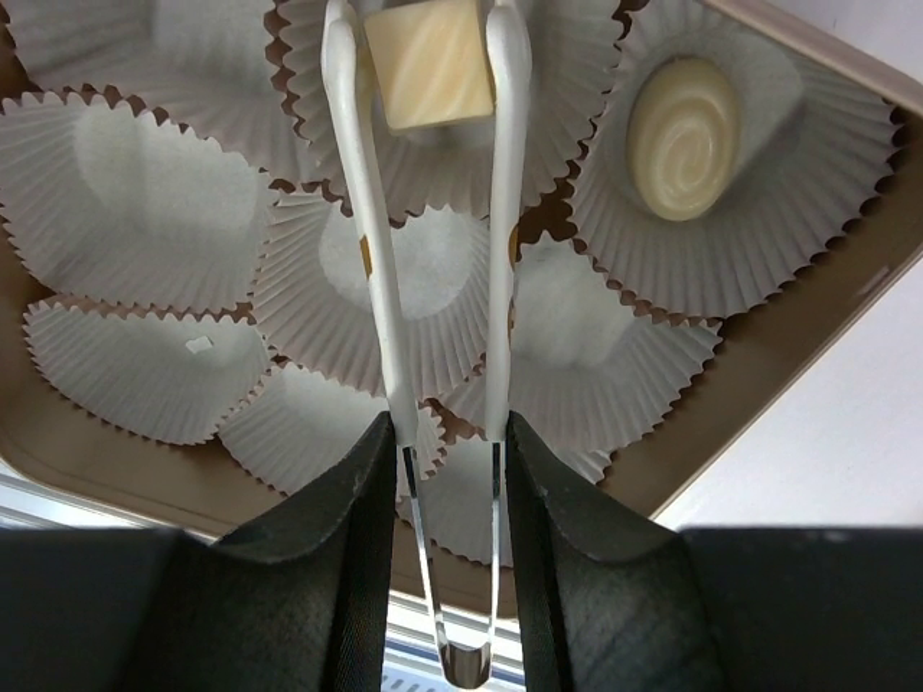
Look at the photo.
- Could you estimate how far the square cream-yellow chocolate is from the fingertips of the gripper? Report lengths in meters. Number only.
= 0.090
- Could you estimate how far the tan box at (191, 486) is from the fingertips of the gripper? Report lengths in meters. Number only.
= 0.101
